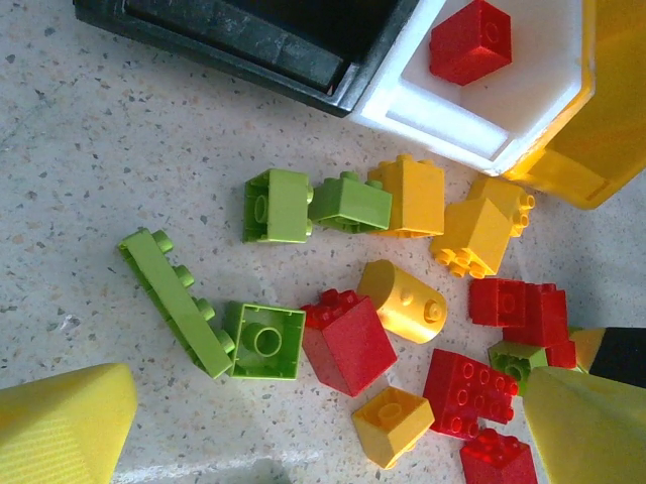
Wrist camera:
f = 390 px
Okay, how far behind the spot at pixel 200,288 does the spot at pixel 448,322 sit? approximately 8.2 cm
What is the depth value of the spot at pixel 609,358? approximately 26.8 cm
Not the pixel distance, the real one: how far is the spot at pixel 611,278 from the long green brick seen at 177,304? approximately 41.7 cm
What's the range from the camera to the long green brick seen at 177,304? approximately 14.7 cm
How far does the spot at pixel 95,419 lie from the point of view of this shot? approximately 8.0 cm
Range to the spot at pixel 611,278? approximately 38.7 cm
